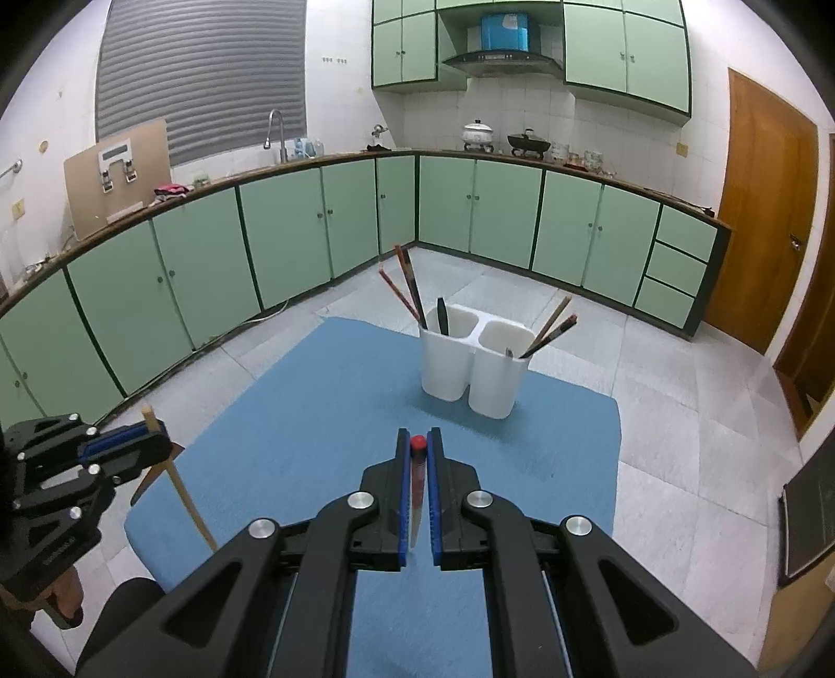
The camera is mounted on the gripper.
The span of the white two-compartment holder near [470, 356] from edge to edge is 5.5 inches.
